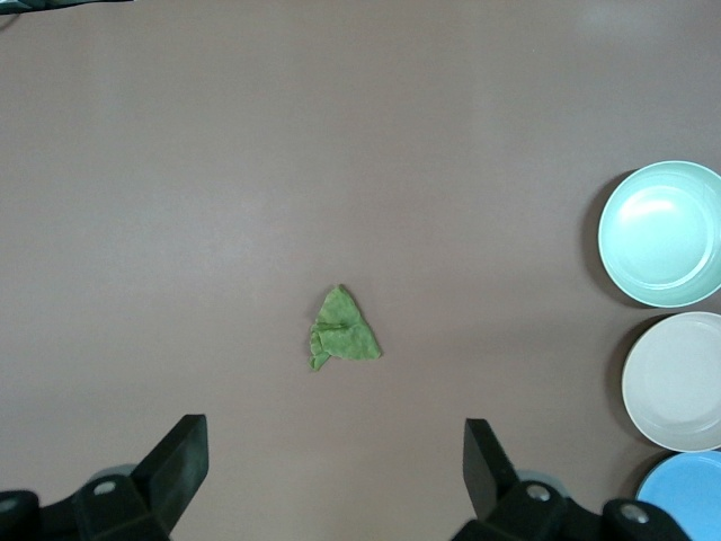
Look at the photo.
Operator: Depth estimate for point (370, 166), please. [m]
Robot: 0.601
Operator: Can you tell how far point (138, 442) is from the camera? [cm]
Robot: 62.4
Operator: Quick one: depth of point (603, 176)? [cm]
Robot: 59.8
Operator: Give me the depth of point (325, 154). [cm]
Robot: 60.0
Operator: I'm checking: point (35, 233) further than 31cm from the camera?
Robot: Yes.
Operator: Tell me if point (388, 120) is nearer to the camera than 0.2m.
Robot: No.
